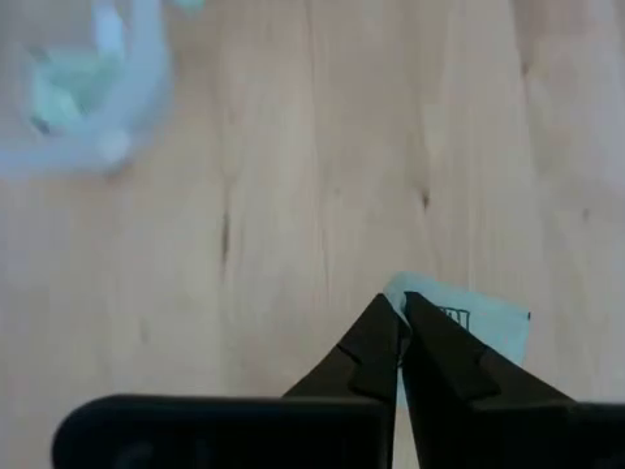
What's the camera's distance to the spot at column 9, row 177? Approx. 197 mm
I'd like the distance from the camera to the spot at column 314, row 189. Approx. 186 mm
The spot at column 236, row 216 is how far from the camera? Approx. 187 mm
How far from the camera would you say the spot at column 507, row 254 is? Approx. 176 mm
